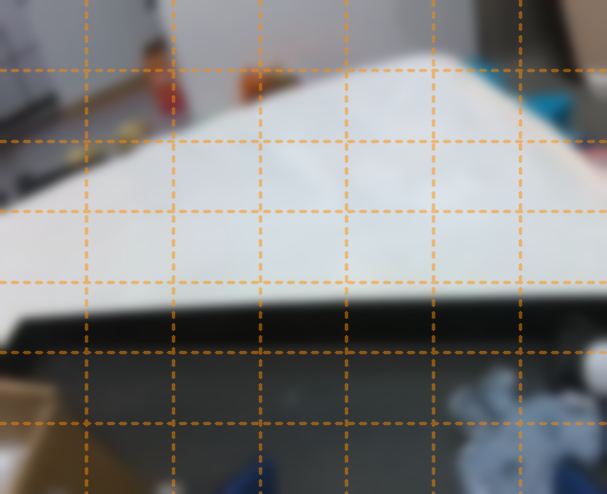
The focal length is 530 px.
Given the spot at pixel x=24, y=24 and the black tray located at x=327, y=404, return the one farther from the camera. the spot at pixel x=24, y=24
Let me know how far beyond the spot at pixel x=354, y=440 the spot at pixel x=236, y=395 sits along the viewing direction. about 4 cm
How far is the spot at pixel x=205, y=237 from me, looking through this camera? about 40 cm
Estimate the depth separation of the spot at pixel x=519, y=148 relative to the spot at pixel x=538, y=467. about 20 cm
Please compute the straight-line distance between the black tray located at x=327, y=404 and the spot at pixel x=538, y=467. about 10 cm
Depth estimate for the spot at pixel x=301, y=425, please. about 23 cm
